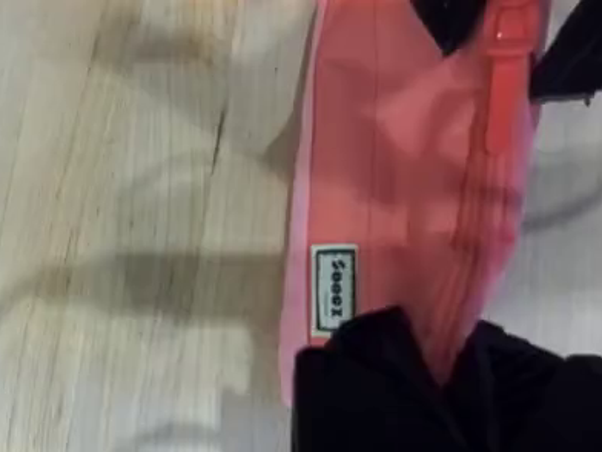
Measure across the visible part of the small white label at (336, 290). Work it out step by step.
True size ≈ 1.7 cm
Edge pixels: (312, 290), (355, 290)
Apparent size = 355 - 312 = 43 px
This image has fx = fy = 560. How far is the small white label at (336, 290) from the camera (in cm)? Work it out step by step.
Depth = focal length × true size / apparent size = 560 × 1.7 / 43 = 22.1 cm
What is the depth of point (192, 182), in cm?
26.6
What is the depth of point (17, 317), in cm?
25.5
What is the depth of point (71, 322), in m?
0.257
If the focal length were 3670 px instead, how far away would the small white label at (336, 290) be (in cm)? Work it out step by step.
Depth = focal length × true size / apparent size = 3670 × 1.7 / 43 = 145.1 cm
